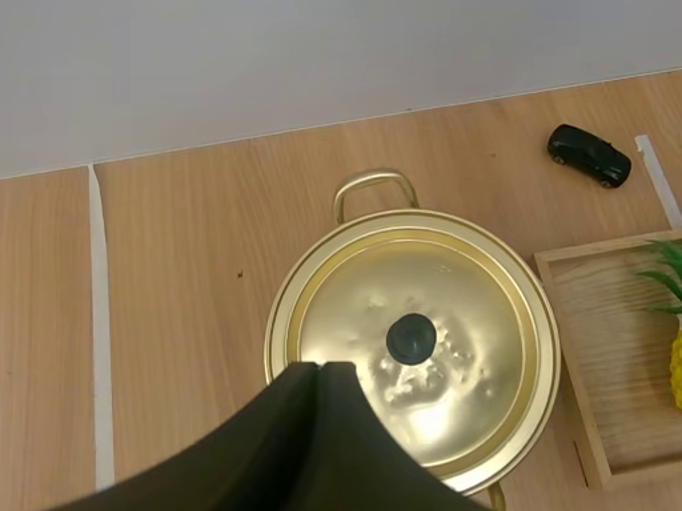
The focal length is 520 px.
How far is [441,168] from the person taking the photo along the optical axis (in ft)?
1.373

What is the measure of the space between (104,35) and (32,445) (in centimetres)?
27.5

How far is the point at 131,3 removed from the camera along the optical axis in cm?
29.2

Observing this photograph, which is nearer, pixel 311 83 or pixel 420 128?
pixel 311 83

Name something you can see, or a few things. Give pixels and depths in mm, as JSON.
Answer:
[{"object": "gold lid", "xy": [464, 333], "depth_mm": 300}]

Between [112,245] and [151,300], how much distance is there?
2.22 inches

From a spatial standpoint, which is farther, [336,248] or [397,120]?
[397,120]

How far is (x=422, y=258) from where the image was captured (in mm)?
321

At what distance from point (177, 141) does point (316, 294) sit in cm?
19.5

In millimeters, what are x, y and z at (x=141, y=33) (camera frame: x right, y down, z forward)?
(-118, -132, 314)

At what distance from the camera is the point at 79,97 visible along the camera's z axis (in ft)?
1.178

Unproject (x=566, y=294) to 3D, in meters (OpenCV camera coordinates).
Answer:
(0.166, 0.029, 0.369)

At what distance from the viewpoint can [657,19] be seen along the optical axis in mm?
371

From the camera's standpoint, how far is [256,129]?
1.409 feet

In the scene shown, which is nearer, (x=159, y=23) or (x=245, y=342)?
(x=159, y=23)

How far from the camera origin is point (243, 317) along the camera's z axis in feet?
1.271

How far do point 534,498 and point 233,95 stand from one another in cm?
35.0

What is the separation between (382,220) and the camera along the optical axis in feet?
1.073
